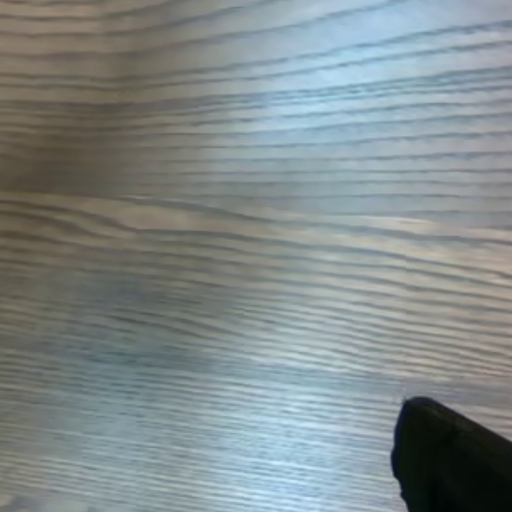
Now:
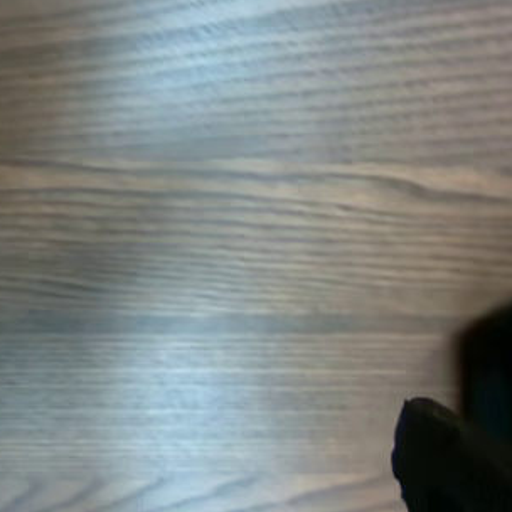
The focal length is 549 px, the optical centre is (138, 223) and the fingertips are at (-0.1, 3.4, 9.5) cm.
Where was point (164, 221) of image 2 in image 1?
[308, 272]
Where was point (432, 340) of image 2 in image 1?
out of view
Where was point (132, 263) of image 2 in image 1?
[270, 311]
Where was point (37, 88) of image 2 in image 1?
[196, 136]
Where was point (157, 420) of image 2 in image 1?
[279, 472]
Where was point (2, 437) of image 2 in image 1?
[124, 466]
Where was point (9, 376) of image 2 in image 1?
[136, 408]
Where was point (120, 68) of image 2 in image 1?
[277, 121]
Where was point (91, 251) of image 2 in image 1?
[232, 295]
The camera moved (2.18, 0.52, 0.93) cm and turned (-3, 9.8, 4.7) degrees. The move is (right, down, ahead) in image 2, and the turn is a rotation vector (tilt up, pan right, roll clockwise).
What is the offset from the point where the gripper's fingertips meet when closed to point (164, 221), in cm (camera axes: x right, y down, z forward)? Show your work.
Same point in image 1: (308, 272)
Lens distortion: small
Corrected for the turn = (308, 272) rotated by (3, -9.8, -4.7) degrees = (211, 232)
Shift in x = 211 - 164 = 47 px
Pixels from centre = 211 - 138 = 73 px
Depth = (focal length × move right - pixels from centre × move ahead) / shift = (549 × 2.18 - 73 × 0.93) / 47 = (1196.82 - 67.89) / 47 = 1128.93 / 47 = 24.0 cm
Right of the camera = (x - centre x) × depth / focal length = (164 - 138) × 24.0 / 549 = 1.1 cm
Down from the camera = (y - centre y) × depth / focal length = (221 - 223) × 24.0 / 549 = -0.1 cm
Offset = (right, down, depth) - fingertips = (1.1, -0.1, 24.0) - (-0.1, 3.4, 9.5) = (1.2, -3.5, 14.5) cm
Between the fingers? no
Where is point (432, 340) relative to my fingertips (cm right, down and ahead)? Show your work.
Same point in image 1: out of view, so can't triangulate
Depth by eye ≈ 26.8 cm
Right of the camera ≈ 14.5 cm
Down from the camera ≈ 5.8 cm
Offset = (right, down, depth) - fingertips = (14.5, 5.8, 26.8) - (-0.1, 3.4, 9.5) = (14.6, 2.4, 17.3) cm
Between the fingers? no
